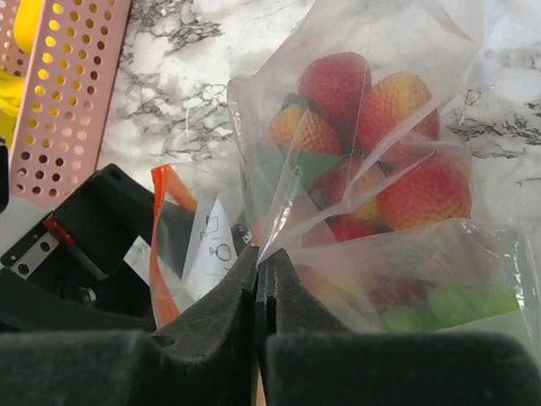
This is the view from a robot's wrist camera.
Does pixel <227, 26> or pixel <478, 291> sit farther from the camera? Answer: Pixel <227, 26>.
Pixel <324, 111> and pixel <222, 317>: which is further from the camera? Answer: Pixel <324, 111>.
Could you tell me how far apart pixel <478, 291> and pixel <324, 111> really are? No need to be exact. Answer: Approximately 0.11 m.
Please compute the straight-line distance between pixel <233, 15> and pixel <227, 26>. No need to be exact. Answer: Approximately 0.01 m.
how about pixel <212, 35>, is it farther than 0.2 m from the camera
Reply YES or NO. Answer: YES.
